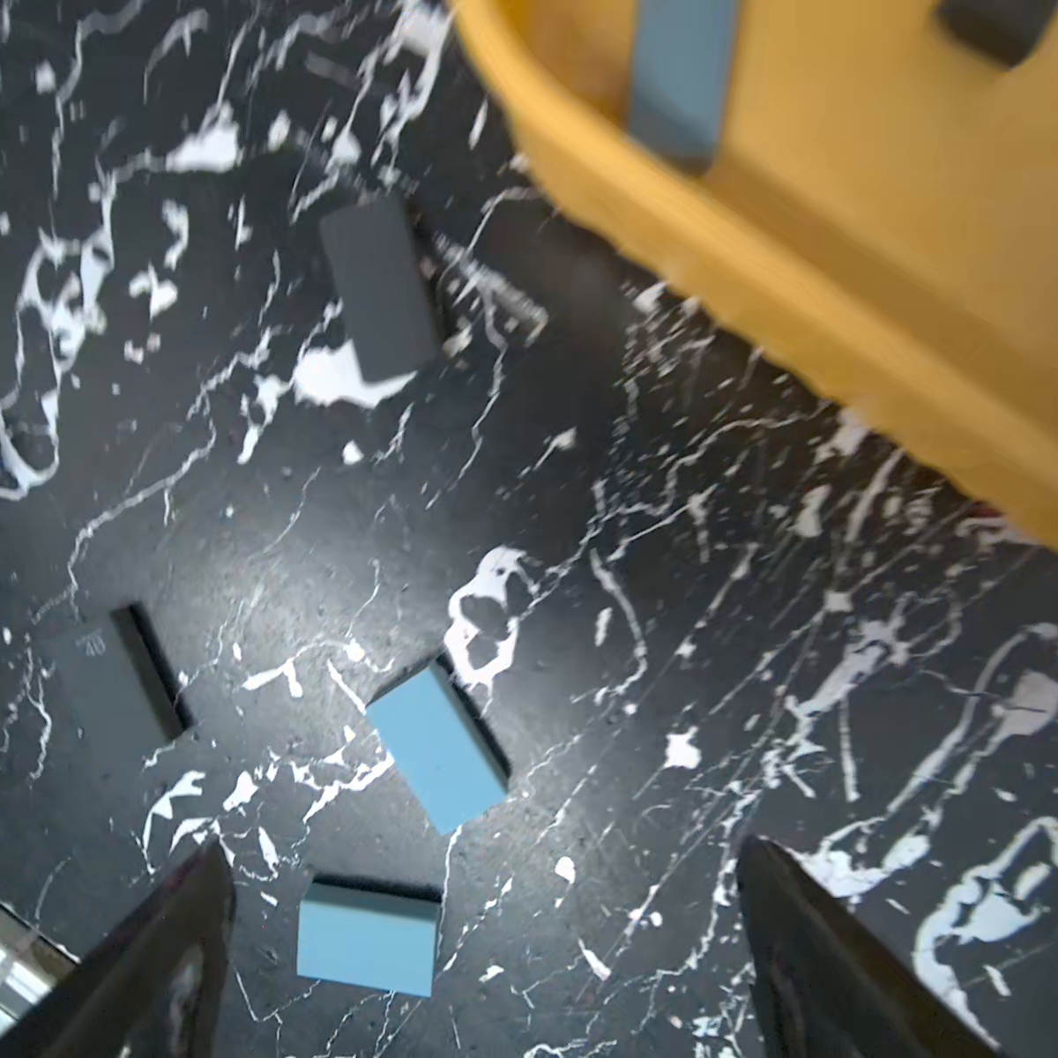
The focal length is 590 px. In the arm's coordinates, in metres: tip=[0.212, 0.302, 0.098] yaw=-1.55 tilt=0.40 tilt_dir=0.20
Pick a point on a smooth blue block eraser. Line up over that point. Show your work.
Smooth blue block eraser: pixel (453, 773)
Where the gripper would land: (518, 689)
Error right in the image ≈ -0.018 m
Error up in the image ≈ -0.022 m
Image right, in the arm's axes = (cos(yaw), sin(yaw)) = (cos(-1.55), sin(-1.55)) = (0.021, -1.000)
Image up, in the arm's axes = (-sin(yaw), cos(yaw)) = (1.000, 0.021)
Move = error right * image right + error up * image up = -0.018 * (0.021, -1.000) + (-0.022) * (1.000, 0.021) = (-0.022, 0.018) m
Target = tip + move = (0.212, 0.302) + (-0.022, 0.018) = (0.190, 0.320) m
Length of the move = sqrt((-0.022)^2 + 0.018^2) = 0.028 m
Lined up before moving (within 0.02 m)? 0.028 >= 0.02, so no
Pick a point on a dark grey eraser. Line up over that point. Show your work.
Dark grey eraser: pixel (365, 233)
Where the gripper would land: (518, 689)
Error right in the image ≈ -0.043 m
Error up in the image ≈ 0.123 m
Image right, in the arm's axes = (cos(yaw), sin(yaw)) = (cos(-1.55), sin(-1.55)) = (0.021, -1.000)
Image up, in the arm's axes = (-sin(yaw), cos(yaw)) = (1.000, 0.021)
Move = error right * image right + error up * image up = -0.043 * (0.021, -1.000) + 0.123 * (1.000, 0.021) = (0.122, 0.046) m
Target = tip + move = (0.212, 0.302) + (0.122, 0.046) = (0.334, 0.348) m
Length of the move = sqrt(0.122^2 + 0.046^2) = 0.130 m
Lined up before moving (within 0.02 m)? 0.130 >= 0.02, so no
